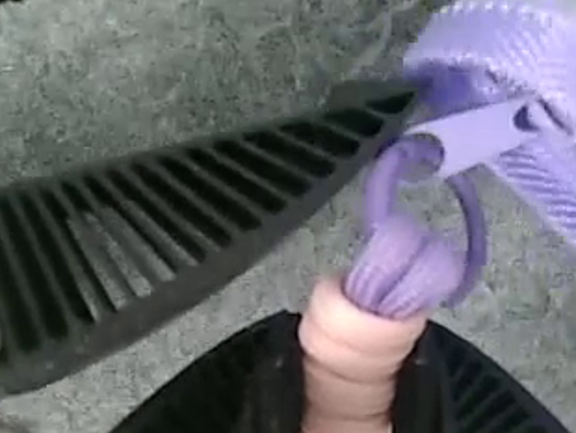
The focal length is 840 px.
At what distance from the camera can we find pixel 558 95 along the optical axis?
0.361 ft

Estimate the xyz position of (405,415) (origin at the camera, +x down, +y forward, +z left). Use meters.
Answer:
(0.027, 0.115, -0.016)

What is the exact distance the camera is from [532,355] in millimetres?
249

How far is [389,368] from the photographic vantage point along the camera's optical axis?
111 millimetres

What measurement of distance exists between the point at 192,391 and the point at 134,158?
3.0 centimetres

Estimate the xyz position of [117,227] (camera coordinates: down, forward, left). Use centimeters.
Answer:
(0.1, 10.5, 2.0)

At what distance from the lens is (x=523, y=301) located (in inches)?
9.76

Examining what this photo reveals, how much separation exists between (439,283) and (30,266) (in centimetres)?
4.8

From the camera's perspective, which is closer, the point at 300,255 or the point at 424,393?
the point at 424,393

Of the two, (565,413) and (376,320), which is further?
(565,413)

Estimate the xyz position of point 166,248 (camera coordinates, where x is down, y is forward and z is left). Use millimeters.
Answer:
(4, 105, 15)

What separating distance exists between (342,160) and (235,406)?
0.112 feet

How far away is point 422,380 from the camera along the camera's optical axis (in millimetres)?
112

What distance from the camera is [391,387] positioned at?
0.114 metres

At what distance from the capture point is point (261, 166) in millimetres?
112

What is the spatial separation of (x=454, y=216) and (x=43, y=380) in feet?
0.554

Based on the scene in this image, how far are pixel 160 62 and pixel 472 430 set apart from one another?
0.180 meters

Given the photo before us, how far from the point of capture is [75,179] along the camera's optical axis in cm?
10.5

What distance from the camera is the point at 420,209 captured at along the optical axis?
0.818ft

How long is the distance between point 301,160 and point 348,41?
0.461ft

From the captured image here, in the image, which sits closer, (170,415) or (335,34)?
(170,415)
